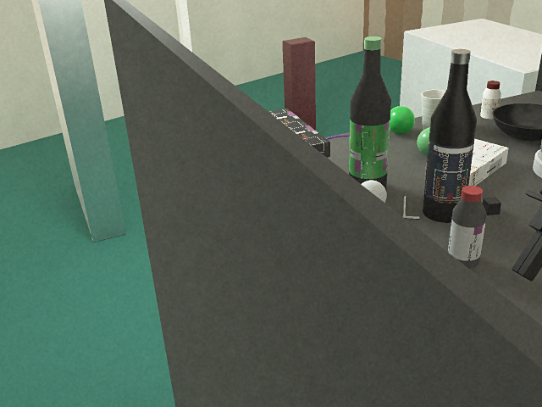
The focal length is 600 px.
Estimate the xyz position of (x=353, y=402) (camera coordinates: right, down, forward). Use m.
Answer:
(0.062, 0.148, 0.448)

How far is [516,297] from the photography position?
2.931 feet

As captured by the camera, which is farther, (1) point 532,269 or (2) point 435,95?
(2) point 435,95

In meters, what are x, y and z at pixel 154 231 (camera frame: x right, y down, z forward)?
(-0.238, 0.056, 1.223)

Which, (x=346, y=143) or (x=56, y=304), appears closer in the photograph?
(x=346, y=143)

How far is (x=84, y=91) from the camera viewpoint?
7.154 ft

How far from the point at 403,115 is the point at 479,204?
1.726 feet

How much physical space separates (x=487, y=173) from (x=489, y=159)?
0.093 feet

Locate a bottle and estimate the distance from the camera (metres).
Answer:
(490,99), 1.480 metres

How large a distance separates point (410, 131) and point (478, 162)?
0.279 metres

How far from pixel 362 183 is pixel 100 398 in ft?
3.541

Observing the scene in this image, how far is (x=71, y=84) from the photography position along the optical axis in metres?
2.152

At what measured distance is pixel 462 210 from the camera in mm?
923

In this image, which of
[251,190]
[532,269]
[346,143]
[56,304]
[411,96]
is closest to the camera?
[251,190]

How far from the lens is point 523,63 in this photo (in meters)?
2.220

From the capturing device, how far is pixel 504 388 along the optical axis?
27.5cm

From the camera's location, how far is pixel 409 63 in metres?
2.744

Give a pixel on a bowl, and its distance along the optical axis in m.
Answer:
[522,119], 1.452 m

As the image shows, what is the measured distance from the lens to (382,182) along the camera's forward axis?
1176 millimetres

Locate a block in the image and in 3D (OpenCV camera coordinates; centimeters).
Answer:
(491,205), at (40.2, 0.4, 109.1)
